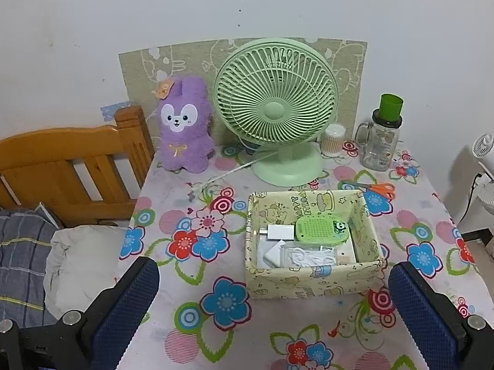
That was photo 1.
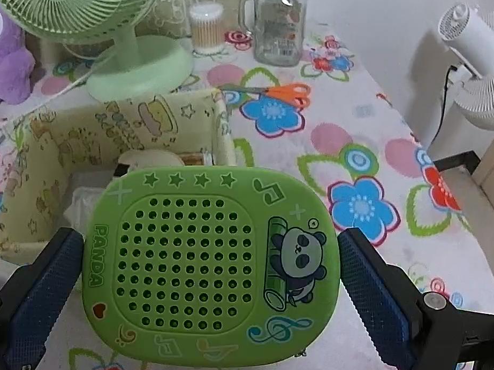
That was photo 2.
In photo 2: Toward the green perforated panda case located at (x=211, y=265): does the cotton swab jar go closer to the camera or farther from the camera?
Closer
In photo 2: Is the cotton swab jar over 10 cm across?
No
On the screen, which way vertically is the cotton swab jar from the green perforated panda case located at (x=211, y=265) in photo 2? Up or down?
Up
